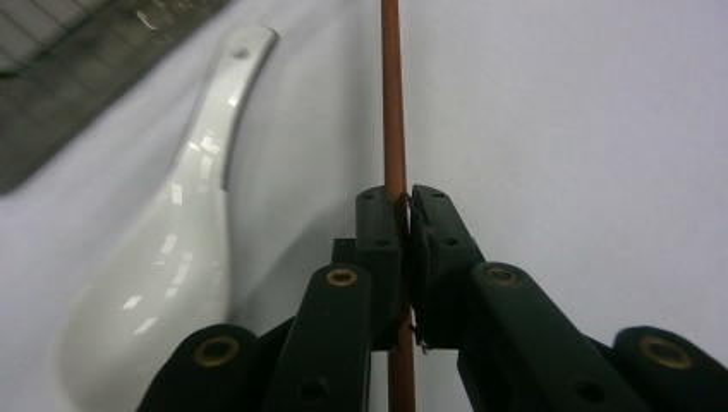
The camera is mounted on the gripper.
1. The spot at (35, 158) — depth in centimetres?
12.1
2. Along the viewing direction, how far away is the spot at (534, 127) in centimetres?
14.2
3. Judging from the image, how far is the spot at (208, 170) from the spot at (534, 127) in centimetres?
11.9
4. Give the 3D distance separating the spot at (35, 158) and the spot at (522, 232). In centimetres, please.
16.6
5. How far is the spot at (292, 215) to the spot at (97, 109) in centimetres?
7.7
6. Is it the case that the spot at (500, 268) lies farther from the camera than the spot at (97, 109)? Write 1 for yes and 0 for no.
0
